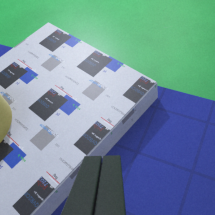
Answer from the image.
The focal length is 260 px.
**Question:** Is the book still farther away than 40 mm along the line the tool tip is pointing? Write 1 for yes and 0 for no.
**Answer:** 1

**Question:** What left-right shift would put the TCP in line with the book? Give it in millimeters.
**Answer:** left: 40

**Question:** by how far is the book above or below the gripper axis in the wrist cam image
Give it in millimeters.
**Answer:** up: 7

